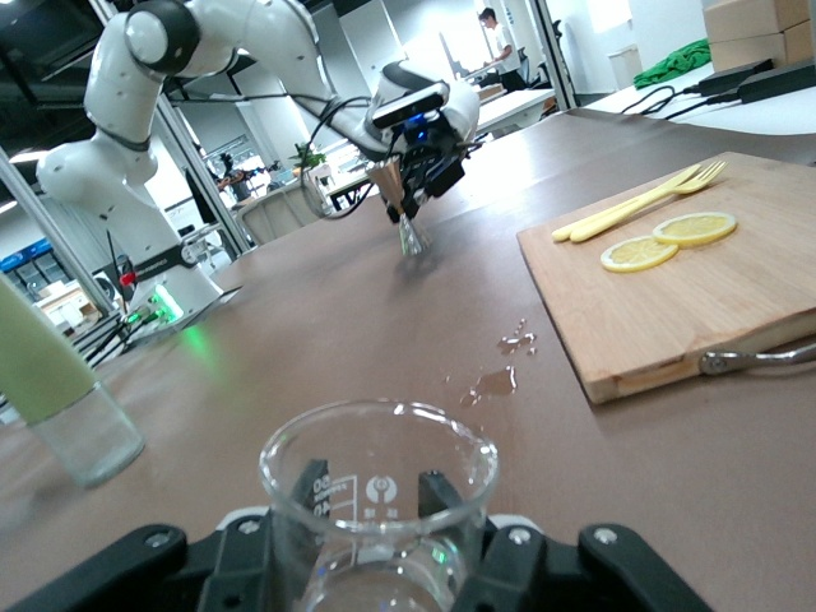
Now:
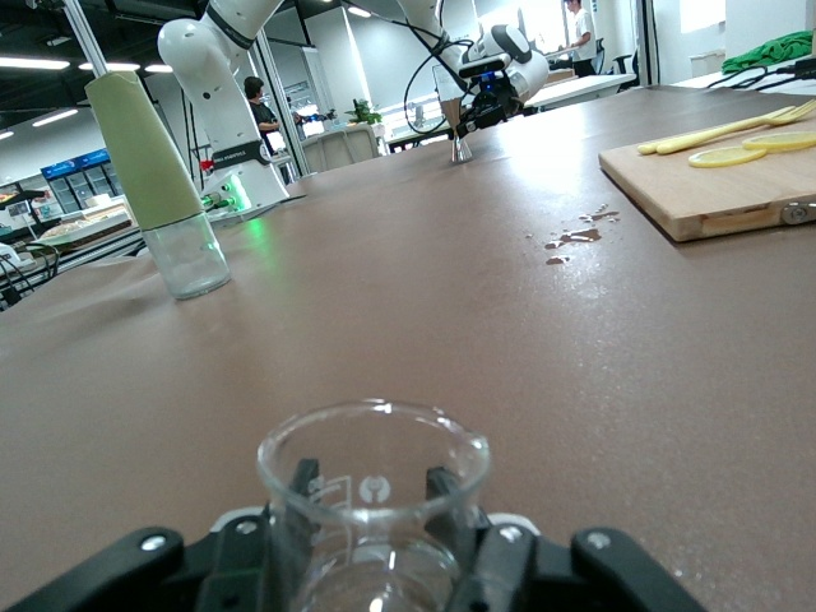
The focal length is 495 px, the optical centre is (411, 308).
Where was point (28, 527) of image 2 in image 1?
out of view
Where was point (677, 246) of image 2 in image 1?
[595, 409]
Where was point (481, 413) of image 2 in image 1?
out of view
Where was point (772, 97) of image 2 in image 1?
[681, 130]
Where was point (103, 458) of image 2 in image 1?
out of view
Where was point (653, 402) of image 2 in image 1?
out of view
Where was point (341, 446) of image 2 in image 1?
moved
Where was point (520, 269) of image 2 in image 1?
hidden
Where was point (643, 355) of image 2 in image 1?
out of view
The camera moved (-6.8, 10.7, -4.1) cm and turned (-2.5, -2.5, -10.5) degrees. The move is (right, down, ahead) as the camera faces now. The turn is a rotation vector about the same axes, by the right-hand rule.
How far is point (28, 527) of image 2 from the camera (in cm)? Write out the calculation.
In image 1: out of view, so can't triangulate
Depth ≈ 22.3 cm
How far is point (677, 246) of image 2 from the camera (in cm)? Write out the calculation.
In image 1: (595, 409)
Lens distortion: small
Without the rotation = (595, 409) rotated by (2.5, 2.5, 10.5) degrees = (598, 422)
Disparity in y = 422 - 246 = 176 px
Pixels from centre = 422 - 308 = 114 px
Depth = (focal length · move down - pixels from centre · move ahead) / disparity = (495 · 10.7 - 114 · (-4.1)) / 176 = (5296.5 - (-467.4)) / 176 = 5763.9 / 176 = 32.7 cm
